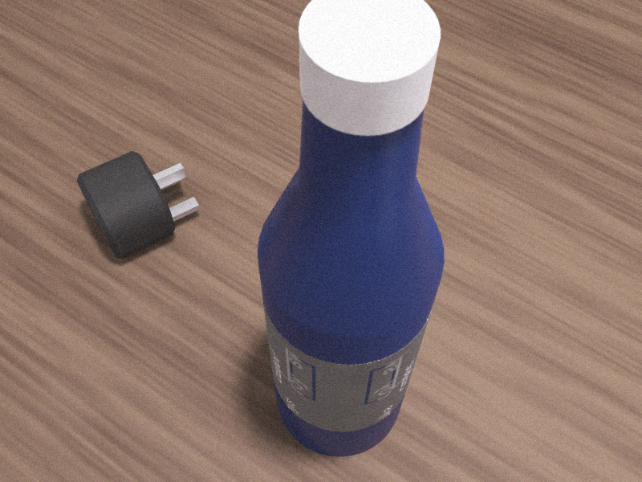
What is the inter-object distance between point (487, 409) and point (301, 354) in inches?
5.64

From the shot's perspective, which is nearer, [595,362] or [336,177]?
[336,177]

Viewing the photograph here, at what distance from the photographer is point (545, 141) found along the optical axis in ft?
1.424

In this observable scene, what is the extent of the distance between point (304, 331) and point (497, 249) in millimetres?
199

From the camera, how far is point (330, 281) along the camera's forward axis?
20.7 cm

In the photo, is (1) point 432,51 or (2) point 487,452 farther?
(2) point 487,452

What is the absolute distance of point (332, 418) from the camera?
0.952 feet

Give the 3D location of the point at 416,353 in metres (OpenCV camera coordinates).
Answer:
(0.035, 0.041, 0.268)

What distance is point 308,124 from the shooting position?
17.2 cm

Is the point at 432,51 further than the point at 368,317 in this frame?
No

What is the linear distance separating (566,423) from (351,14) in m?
0.257

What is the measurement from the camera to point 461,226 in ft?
1.323

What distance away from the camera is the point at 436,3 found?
49.4 centimetres

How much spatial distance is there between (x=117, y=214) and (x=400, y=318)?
19.0 centimetres

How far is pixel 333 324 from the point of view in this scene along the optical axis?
218 millimetres

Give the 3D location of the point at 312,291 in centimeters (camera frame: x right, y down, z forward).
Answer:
(-0.2, 1.4, 21.2)

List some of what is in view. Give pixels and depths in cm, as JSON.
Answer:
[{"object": "bottle", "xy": [353, 226], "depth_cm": 19.4}]

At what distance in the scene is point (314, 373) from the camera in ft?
0.832
